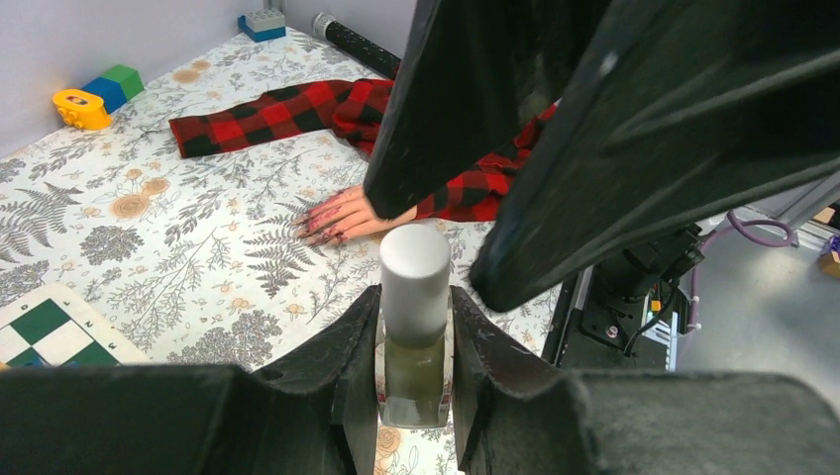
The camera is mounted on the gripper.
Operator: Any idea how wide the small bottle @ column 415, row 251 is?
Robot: 1.5 centimeters
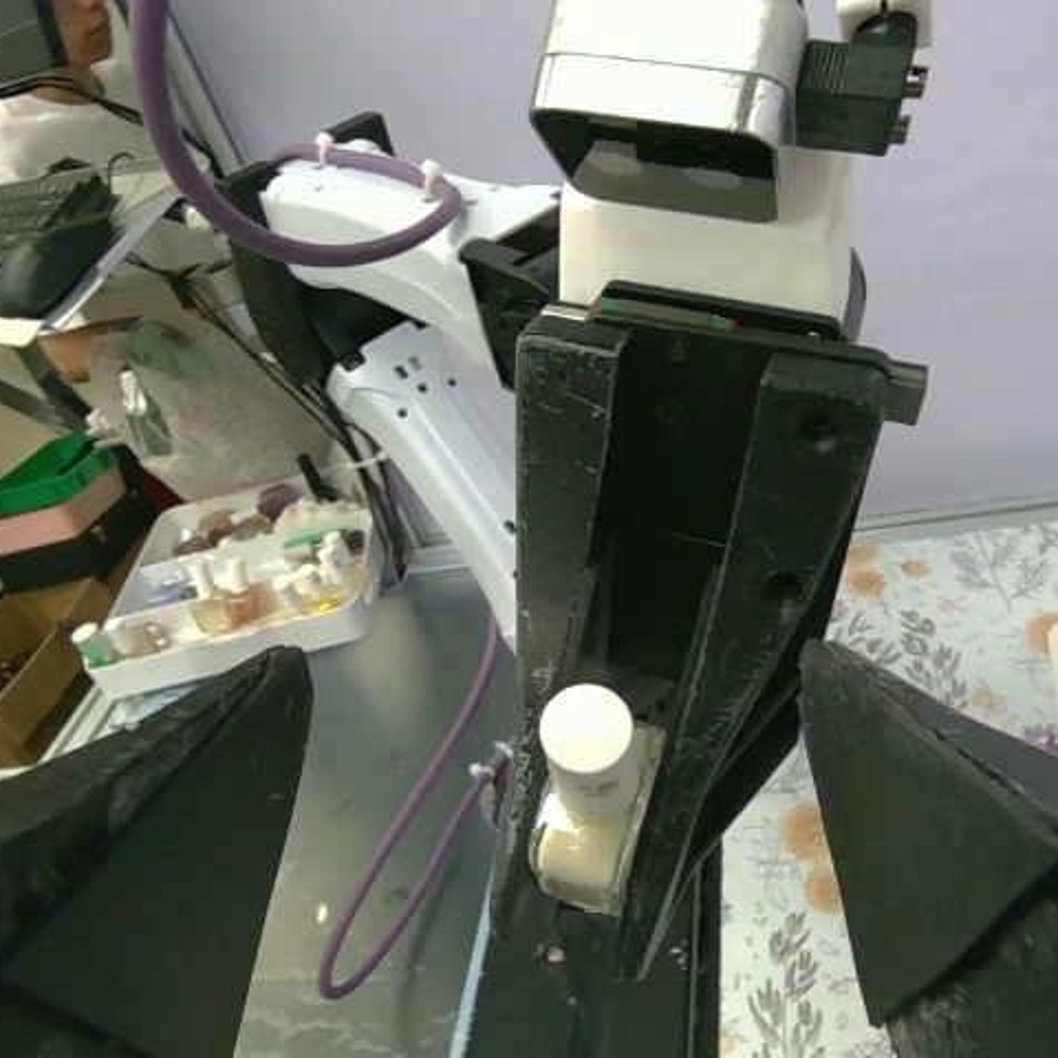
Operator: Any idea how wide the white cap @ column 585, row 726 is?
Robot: 1.4 centimeters
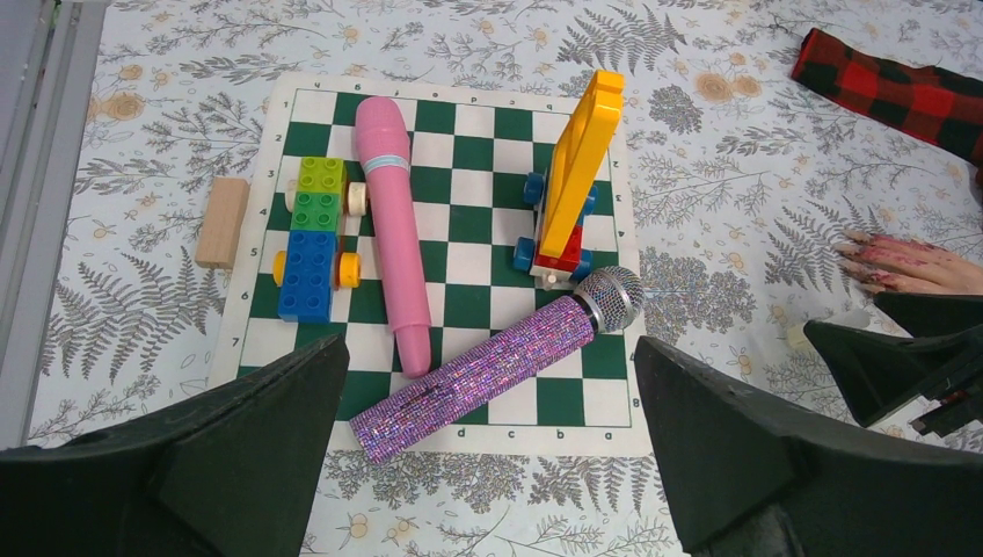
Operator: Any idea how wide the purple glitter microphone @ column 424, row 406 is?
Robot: 3.8 centimeters
